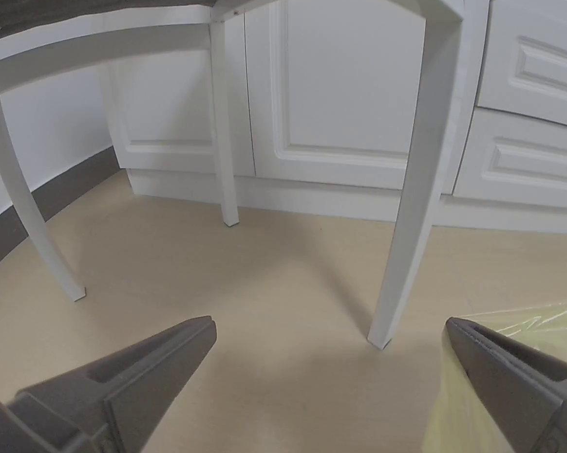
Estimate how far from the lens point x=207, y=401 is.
Approx. 261 millimetres
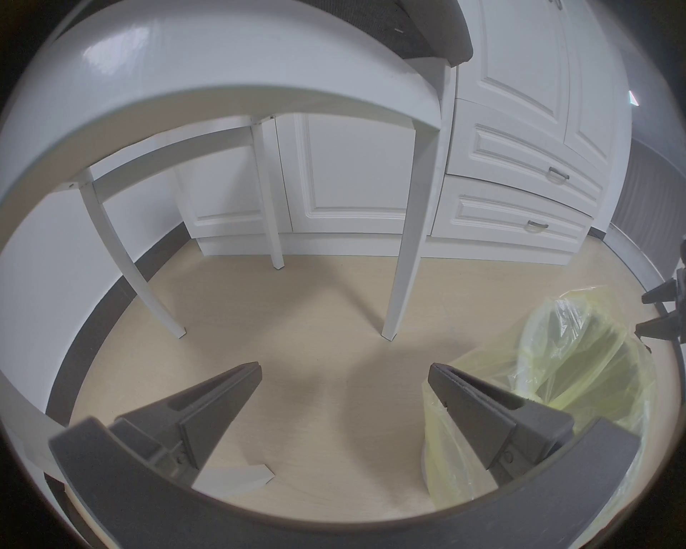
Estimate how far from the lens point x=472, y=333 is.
Approx. 350 millimetres
